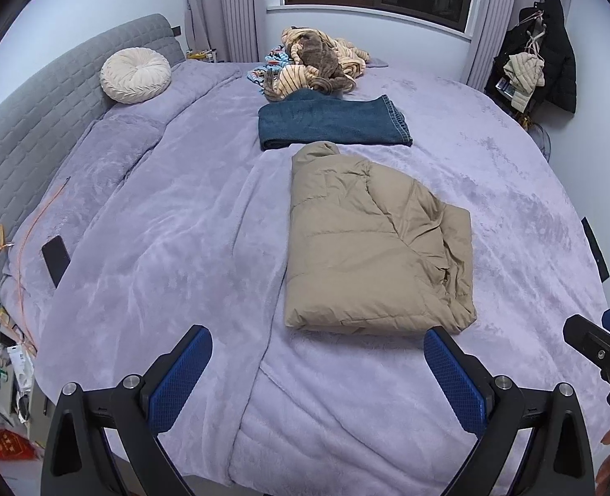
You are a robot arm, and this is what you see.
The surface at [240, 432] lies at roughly 10.9 inches from the camera.
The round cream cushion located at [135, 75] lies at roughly 29.3 inches from the camera.
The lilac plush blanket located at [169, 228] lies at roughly 18.5 inches from the camera.
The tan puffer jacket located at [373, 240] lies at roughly 13.6 inches from the camera.
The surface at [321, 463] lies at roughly 9.7 inches from the camera.
